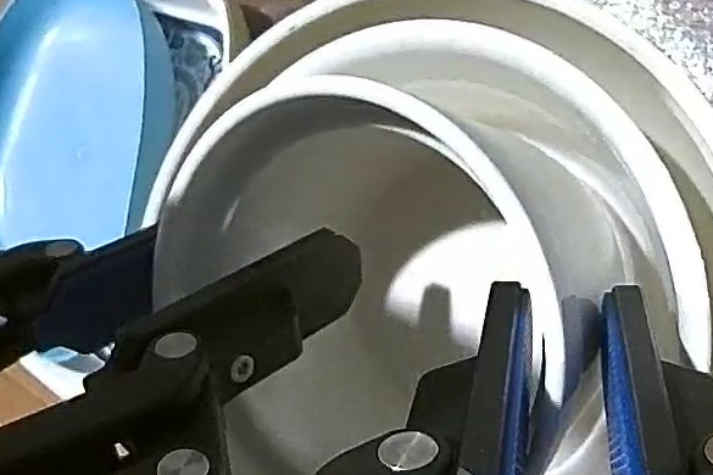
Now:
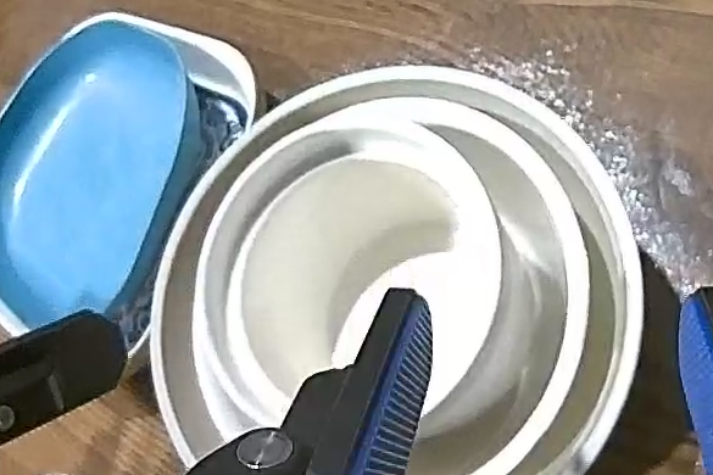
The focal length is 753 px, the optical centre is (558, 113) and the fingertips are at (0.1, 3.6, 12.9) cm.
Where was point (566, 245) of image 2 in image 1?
[648, 189]
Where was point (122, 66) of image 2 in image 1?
[86, 9]
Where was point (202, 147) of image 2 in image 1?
[182, 91]
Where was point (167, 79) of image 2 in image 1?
[131, 18]
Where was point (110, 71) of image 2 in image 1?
[74, 17]
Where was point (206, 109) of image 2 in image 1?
[181, 44]
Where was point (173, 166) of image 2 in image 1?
[145, 118]
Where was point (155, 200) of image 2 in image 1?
[133, 161]
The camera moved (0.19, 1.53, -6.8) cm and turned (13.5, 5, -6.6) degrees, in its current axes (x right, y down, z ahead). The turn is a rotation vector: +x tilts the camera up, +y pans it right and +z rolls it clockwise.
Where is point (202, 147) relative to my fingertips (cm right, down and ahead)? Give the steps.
In image 1: (182, 91)
Lens distortion: significant, but it mostly cancels in the depth
Corrected for the turn = (182, 91) rotated by (-13.5, -5, 6.6) degrees = (84, 223)
Disparity in x = 84 - 202 = -118 px
Pixels from centre = 84 - 558 = -474 px
Depth = (focal length · move right - pixels from centre · move ahead) / disparity = (753 · 0.19 - (-474) · (-6.8)) / (-118) = (143.07 - 3223.2) / (-118) = -3080.13 / (-118) = 26.1 cm
Right of the camera ≈ -13.4 cm
Down from the camera ≈ 1.3 cm
From the fingertips = (right, down, depth) - fingertips = (-13.4, 1.3, 26.1) - (0.1, 3.6, 12.9) = (-13.5, -2.3, 13.2) cm
Would closing now pinch that exact spot? no
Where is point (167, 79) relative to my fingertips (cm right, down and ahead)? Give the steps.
In image 1: (131, 18)
Lens distortion: significant, but it mostly cancels in the depth
Corrected for the turn = (131, 18) rotated by (-13.5, -5, 6.6) degrees = (49, 141)
Disparity in x = 49 - 167 = -118 px
Pixels from centre = 49 - 558 = -509 px
Depth = (focal length · move right - pixels from centre · move ahead) / disparity = (753 · 0.19 - (-509) · (-6.8)) / (-118) = (143.07 - 3461.2) / (-118) = -3318.13 / (-118) = 28.1 cm
Right of the camera ≈ -16.1 cm
Down from the camera ≈ -1.4 cm
From the fingertips = (right, down, depth) - fingertips = (-16.1, -1.4, 28.1) - (0.1, 3.6, 12.9) = (-16.2, -5.0, 15.2) cm
Would closing now pinch that exact spot? no
